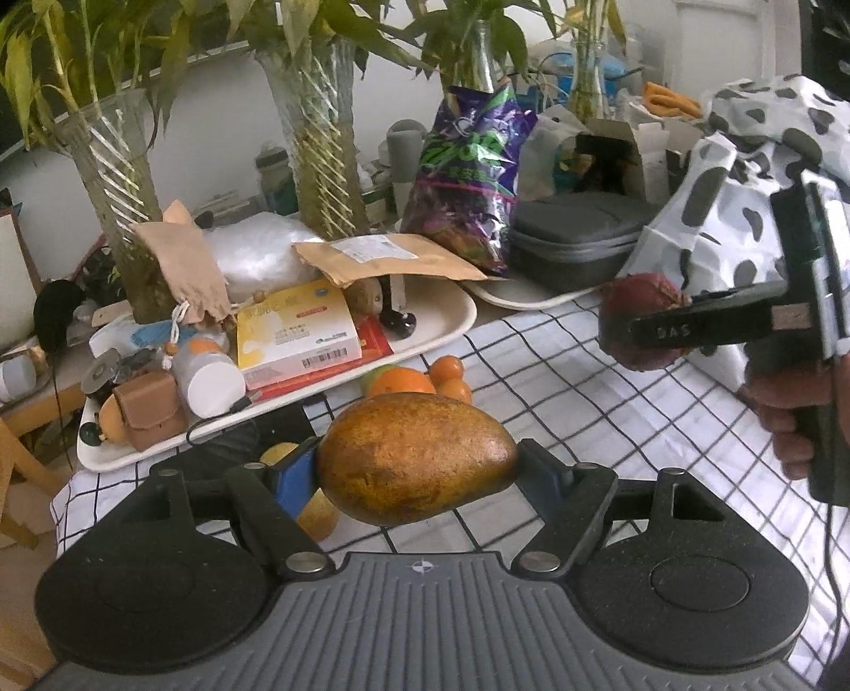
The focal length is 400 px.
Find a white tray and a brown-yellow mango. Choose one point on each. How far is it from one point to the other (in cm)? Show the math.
White tray: pixel (457, 319), depth ≈ 38.3 cm
Brown-yellow mango: pixel (417, 457), depth ≈ 12.1 cm
Difference across the image ≈ 7.5 cm
Depth difference = 38.3 - 12.1 = 26.2 cm
Straight-line distance = √(difference across the image² + depth difference²) = √(7.5² + 26.2²) = 27.3 cm
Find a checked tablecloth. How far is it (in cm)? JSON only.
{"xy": [610, 425], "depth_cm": 28.0}
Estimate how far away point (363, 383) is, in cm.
31.1
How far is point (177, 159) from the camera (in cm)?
68.9
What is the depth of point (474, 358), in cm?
35.1
